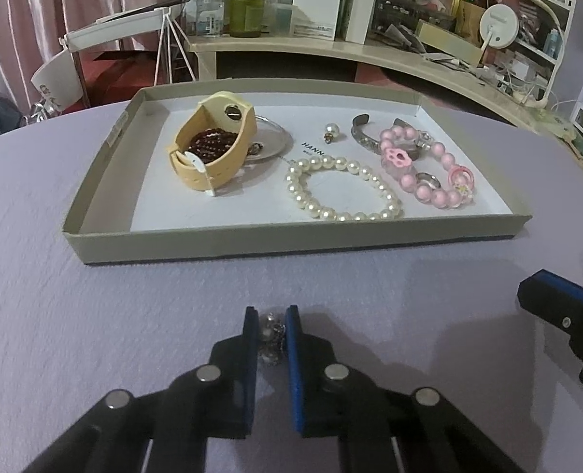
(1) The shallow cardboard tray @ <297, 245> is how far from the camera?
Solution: 14.8 centimeters
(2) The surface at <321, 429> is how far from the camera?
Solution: 6.0 centimeters
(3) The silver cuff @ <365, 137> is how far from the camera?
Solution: 23.4 centimeters
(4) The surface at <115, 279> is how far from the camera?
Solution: 13.3 centimeters
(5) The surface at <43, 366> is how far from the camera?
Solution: 9.5 centimeters
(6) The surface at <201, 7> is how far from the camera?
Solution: 45.9 centimeters
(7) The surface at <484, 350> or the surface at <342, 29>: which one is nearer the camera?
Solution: The surface at <484, 350>
